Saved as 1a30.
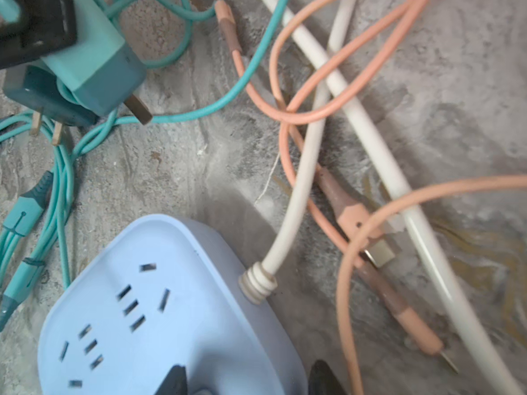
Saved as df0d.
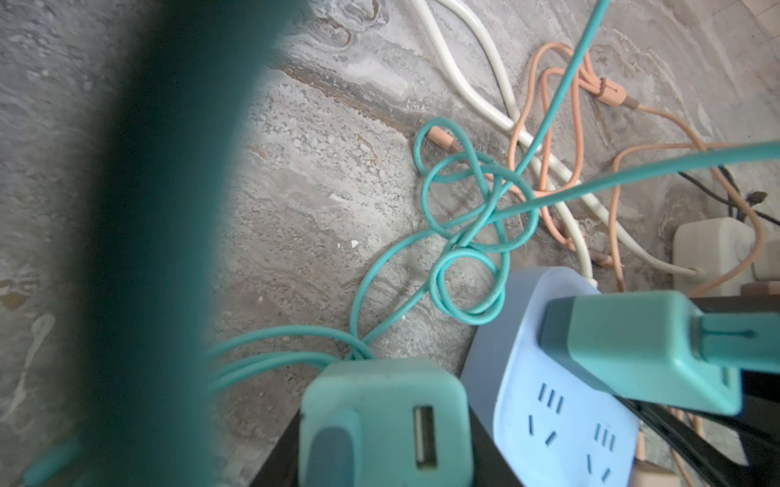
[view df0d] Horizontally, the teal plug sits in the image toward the right.
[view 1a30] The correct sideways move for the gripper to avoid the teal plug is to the right.
